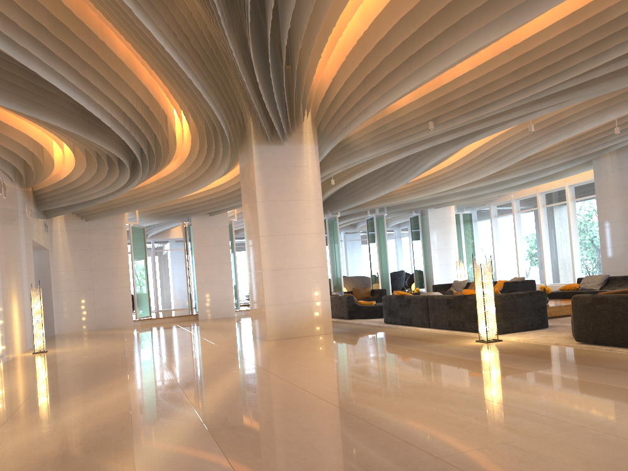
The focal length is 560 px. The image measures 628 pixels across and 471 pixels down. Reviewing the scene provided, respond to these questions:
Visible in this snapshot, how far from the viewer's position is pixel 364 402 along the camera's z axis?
4.33 m

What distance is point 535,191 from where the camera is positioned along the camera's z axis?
781 inches

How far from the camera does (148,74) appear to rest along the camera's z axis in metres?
8.33

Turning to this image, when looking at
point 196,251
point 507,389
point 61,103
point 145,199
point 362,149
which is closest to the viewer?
point 507,389

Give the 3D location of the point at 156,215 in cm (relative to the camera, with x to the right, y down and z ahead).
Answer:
(-541, -68, 1953)

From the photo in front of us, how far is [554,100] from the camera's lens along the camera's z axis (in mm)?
8960

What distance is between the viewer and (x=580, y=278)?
42.0 feet

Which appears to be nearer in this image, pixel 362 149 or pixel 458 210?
pixel 362 149

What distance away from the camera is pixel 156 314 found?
22.3m

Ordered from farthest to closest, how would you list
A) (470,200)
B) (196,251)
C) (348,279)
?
(348,279) → (470,200) → (196,251)

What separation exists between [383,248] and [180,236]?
32.0ft

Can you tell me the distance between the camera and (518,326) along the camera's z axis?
312 inches

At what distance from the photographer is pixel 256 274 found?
10.4 metres

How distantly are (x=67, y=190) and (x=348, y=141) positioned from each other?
24.1 ft

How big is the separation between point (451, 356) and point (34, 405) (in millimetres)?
4407

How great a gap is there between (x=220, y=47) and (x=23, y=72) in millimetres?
2544

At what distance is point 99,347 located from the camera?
11.3 meters

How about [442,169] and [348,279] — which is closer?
[442,169]

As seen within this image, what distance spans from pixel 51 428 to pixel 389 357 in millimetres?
3724

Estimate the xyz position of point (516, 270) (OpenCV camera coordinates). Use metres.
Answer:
(7.80, 1.36, 21.24)

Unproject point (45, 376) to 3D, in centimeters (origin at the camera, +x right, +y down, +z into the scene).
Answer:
(-364, 191, 759)

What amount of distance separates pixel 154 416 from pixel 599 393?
344 cm

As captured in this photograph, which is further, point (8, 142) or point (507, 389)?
point (8, 142)
